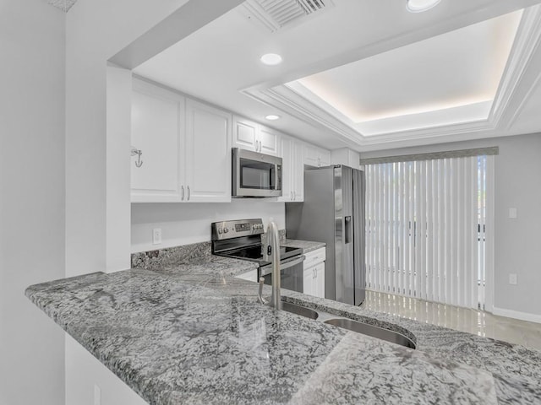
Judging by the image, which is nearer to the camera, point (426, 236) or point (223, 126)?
point (223, 126)

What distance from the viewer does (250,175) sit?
2654mm

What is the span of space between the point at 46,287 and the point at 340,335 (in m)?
1.09

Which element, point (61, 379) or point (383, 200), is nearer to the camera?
point (61, 379)

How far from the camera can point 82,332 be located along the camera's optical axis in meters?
0.71

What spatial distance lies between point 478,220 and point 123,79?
4262 mm

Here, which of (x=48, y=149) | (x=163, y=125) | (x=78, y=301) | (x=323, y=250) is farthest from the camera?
(x=323, y=250)

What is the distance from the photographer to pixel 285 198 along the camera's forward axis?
10.7 feet

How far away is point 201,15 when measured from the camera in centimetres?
95

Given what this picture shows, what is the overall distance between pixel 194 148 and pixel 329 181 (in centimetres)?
179

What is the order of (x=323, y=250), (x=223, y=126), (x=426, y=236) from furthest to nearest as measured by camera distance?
(x=426, y=236) > (x=323, y=250) > (x=223, y=126)

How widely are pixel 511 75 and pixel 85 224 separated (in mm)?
2887

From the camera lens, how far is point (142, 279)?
1.14 meters

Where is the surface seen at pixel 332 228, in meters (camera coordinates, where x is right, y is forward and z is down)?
(0.74, 3.34, 0.31)

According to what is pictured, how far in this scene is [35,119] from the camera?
144 cm

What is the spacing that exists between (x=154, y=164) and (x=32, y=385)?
1366 mm

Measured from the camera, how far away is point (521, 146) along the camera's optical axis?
3.46 metres

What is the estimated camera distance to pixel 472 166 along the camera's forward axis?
3.73 metres

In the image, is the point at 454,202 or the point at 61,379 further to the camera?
the point at 454,202

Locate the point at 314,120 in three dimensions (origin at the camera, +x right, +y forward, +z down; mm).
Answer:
(438, 2758, -814)

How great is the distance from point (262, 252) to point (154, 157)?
4.73ft

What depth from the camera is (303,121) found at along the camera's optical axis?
8.95 feet

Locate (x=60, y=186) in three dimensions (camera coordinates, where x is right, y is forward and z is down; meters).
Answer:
(-1.14, 1.51, -0.08)
